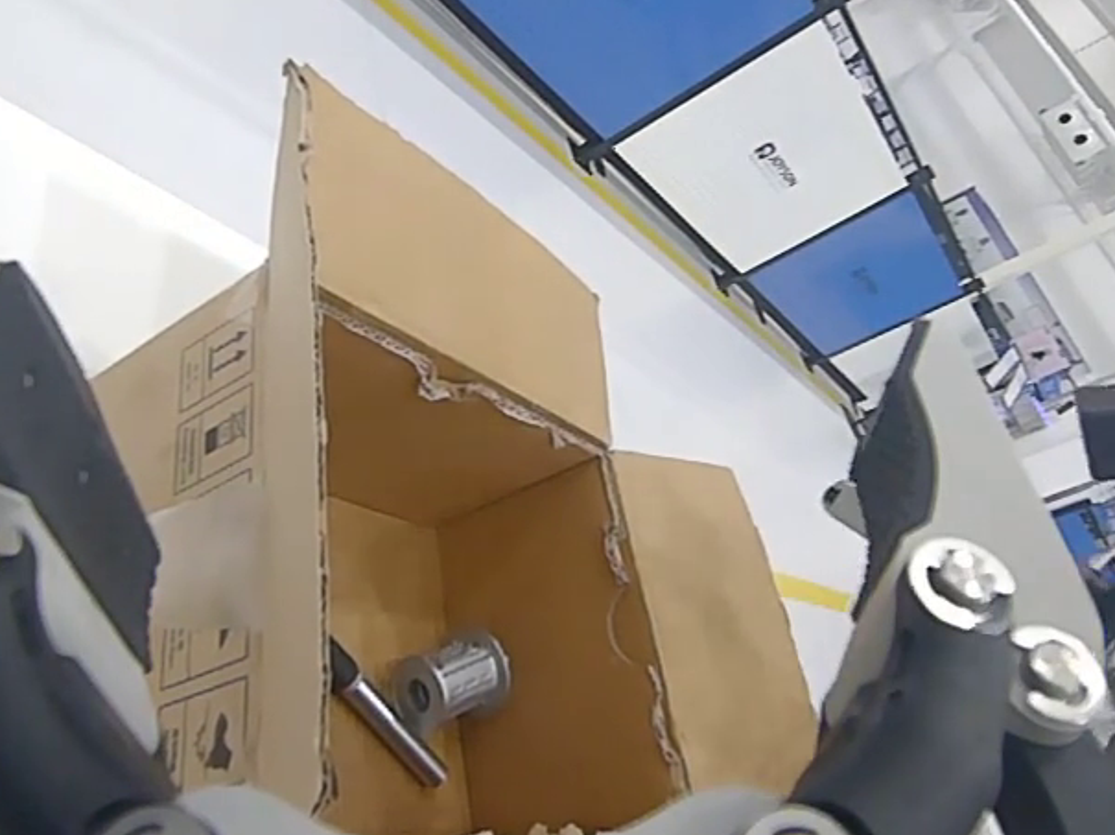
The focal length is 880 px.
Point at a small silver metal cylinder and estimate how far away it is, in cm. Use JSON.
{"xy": [446, 682], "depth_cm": 52.9}
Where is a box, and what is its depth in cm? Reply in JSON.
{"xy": [373, 432], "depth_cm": 52.4}
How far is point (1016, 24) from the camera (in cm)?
621.9
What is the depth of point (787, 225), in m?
3.88
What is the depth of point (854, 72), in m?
3.20
